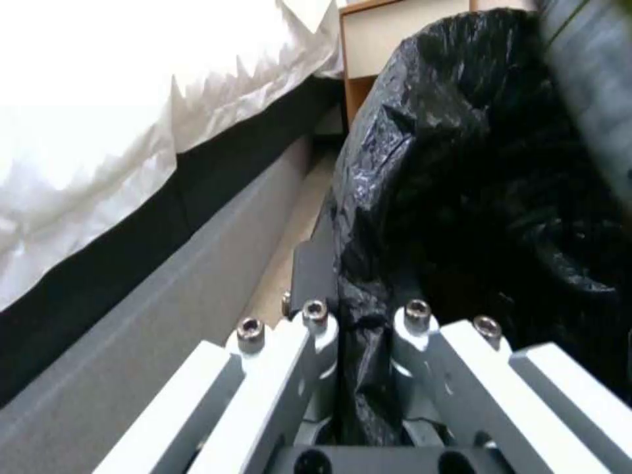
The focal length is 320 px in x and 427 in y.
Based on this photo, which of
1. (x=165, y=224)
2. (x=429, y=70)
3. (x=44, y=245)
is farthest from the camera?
(x=165, y=224)

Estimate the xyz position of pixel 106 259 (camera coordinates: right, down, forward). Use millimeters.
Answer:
(-306, 25, 472)

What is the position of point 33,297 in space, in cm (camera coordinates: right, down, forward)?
(-34.5, 5.6, 39.3)

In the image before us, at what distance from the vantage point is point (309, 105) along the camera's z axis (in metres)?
1.053

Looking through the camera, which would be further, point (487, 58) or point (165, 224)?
point (165, 224)

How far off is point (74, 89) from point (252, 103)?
37.1cm

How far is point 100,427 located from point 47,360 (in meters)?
0.097

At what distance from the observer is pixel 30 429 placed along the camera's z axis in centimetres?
37.7

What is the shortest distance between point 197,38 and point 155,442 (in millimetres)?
588

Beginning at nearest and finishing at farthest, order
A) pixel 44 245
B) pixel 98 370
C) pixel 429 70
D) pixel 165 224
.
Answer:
pixel 429 70 → pixel 44 245 → pixel 98 370 → pixel 165 224

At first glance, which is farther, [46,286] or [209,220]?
[209,220]

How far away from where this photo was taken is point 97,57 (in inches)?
16.05

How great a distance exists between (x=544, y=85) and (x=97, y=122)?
1.499ft

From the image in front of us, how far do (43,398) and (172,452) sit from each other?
18.09 inches

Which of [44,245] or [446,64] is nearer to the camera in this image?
[446,64]

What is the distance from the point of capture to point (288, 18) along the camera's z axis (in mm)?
798

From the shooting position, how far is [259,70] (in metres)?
0.705

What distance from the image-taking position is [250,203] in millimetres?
766

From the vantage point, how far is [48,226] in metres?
0.370

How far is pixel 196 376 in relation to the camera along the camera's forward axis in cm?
7.7

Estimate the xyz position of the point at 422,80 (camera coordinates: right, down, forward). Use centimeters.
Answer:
(3.9, -4.2, 11.4)

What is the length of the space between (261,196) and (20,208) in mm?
510

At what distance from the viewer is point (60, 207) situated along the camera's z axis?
37.2 centimetres
